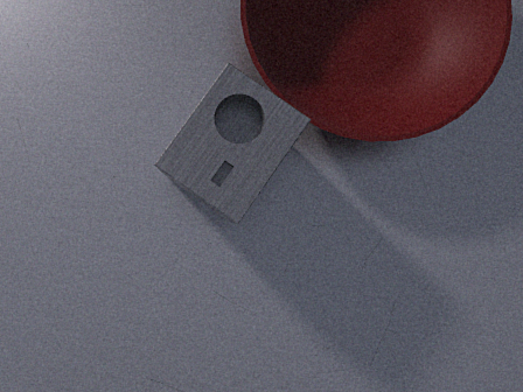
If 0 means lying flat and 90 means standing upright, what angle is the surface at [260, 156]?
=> 0 degrees
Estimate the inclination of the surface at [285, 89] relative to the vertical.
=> 33 degrees
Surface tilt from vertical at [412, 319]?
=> 90 degrees
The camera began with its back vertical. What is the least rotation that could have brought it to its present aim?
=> 84 degrees
